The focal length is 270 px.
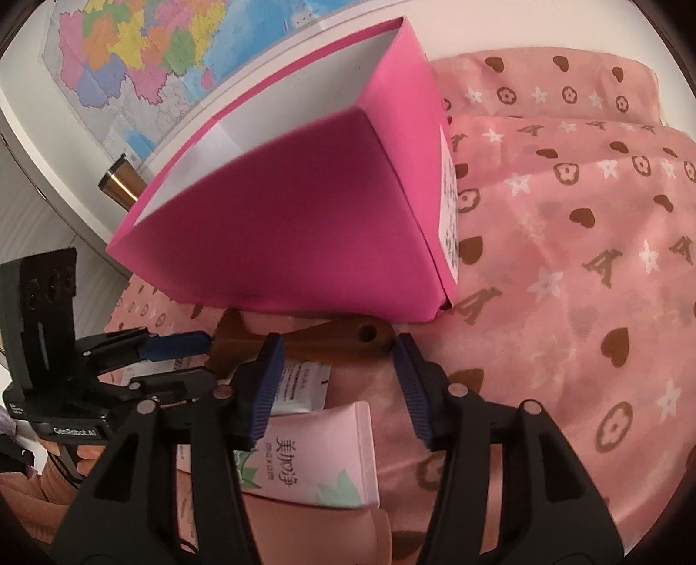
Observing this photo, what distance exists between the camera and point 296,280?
0.386ft

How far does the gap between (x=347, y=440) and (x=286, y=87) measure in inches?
13.05

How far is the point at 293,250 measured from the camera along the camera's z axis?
9.6 cm

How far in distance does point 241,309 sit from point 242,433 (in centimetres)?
14.0

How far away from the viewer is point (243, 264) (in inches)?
4.62

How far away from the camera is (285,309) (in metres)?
0.158

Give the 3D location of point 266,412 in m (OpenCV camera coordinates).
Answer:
(-0.024, 0.047, 0.079)

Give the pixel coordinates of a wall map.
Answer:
[144, 57]

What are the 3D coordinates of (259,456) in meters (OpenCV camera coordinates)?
(-0.036, 0.085, 0.099)

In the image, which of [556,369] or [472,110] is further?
[472,110]

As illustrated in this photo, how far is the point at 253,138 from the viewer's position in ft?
1.075

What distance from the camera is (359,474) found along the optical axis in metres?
0.088

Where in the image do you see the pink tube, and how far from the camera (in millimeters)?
(322, 456), 94 millimeters

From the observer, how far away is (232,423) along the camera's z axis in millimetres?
64

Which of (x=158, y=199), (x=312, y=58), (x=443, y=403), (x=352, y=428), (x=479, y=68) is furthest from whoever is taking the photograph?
(x=158, y=199)

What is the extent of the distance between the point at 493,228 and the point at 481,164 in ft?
0.214

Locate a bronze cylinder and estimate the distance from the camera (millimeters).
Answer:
(122,183), 371 millimeters

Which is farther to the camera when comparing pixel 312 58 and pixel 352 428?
pixel 312 58

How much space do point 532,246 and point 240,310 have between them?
200 millimetres

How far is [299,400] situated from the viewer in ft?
0.383
